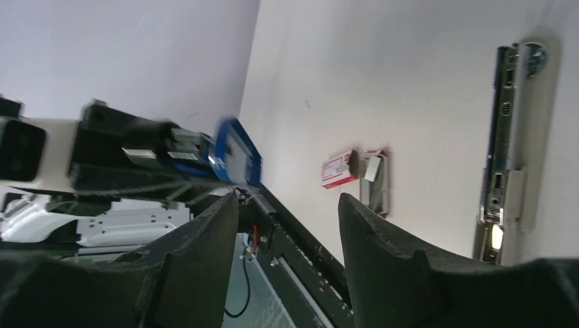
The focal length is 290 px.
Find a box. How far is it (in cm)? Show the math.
Location: (341, 167)
Edges: (335, 156), (344, 183)
Size in the image = sqrt((344 - 335)**2 + (183 - 156)**2) = 28 px
Physical size ~ 4.1 cm
Distance from the camera = focal length * physical size / size in the image = 290 * 4.1 / 28 = 42.5 cm
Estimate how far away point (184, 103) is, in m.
0.817
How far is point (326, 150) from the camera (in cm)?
46.3
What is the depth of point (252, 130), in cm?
74.2
